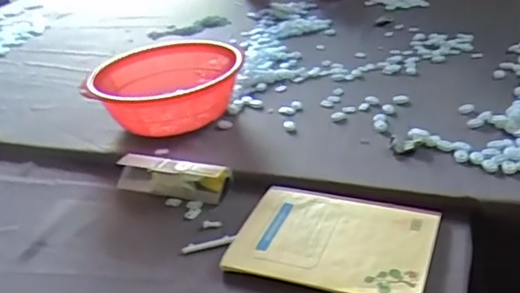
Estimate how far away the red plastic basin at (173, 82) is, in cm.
81.0
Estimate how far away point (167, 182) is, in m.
0.671
